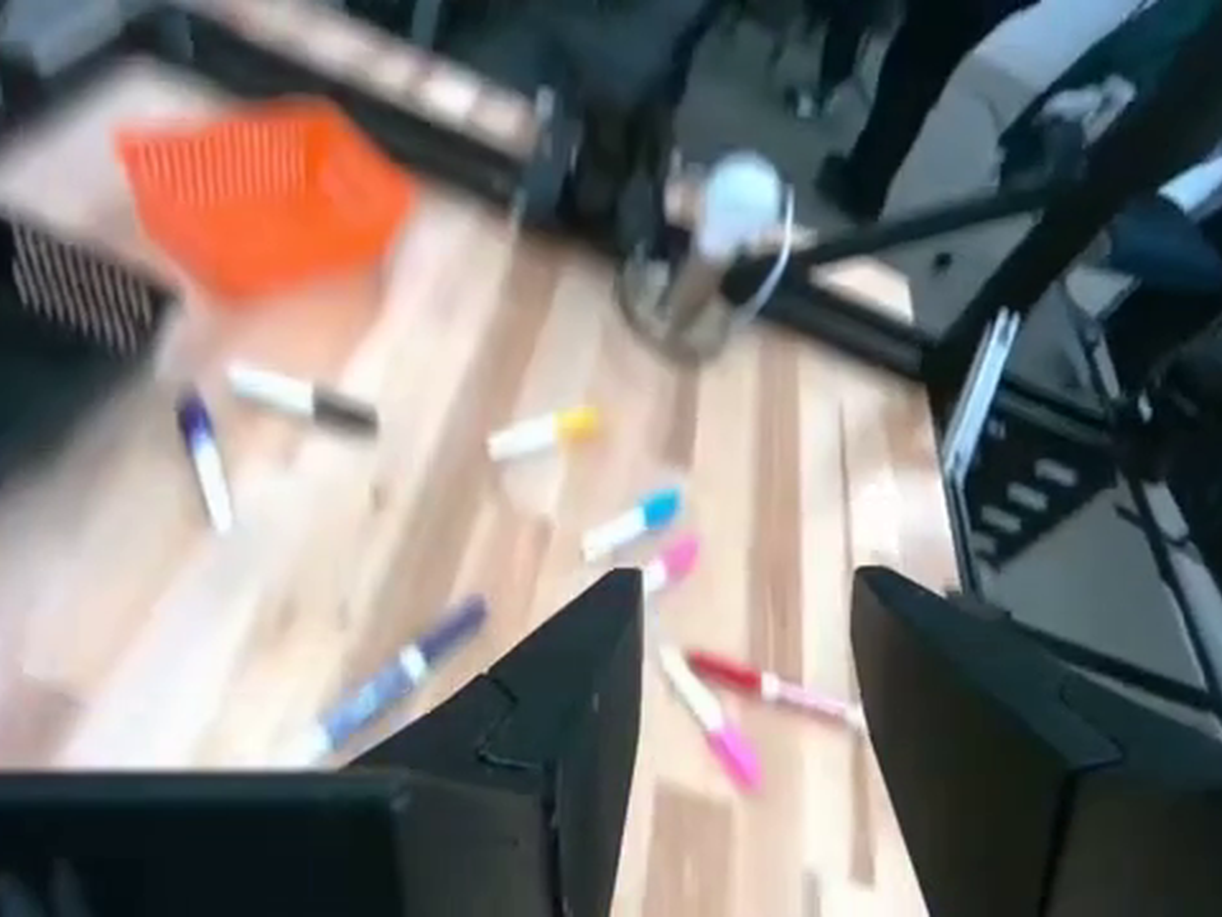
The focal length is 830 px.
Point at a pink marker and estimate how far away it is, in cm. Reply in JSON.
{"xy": [729, 747], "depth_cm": 46.1}
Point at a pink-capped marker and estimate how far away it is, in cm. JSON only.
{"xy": [665, 571], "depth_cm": 51.6}
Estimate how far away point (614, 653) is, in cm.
8.0
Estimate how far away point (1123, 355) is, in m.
2.703
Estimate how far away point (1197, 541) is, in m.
2.364
